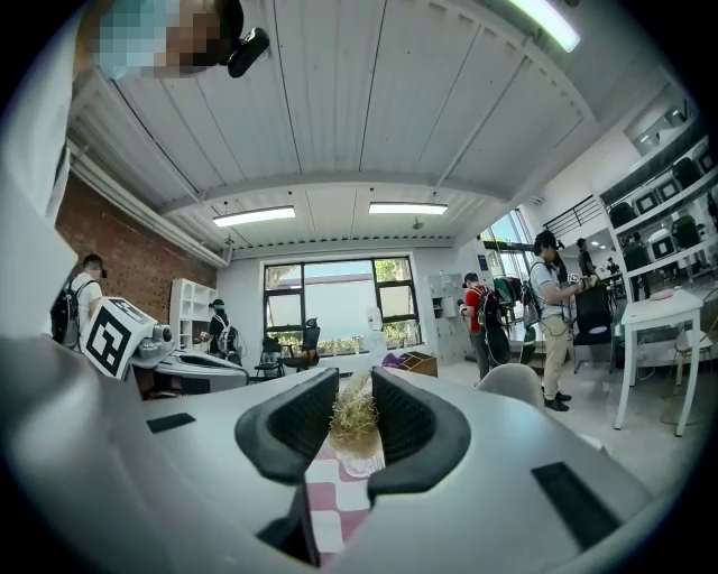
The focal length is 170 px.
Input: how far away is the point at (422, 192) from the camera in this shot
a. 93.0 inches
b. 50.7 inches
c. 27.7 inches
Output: a
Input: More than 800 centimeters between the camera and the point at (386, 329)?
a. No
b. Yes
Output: a
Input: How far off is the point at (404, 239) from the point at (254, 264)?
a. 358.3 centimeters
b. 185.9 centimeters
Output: a
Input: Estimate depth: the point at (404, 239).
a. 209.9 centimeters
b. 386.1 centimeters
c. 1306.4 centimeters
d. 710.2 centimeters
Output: b
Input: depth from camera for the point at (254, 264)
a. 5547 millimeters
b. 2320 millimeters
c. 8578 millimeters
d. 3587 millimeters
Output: d
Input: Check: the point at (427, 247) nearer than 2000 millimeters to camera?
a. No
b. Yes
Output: a
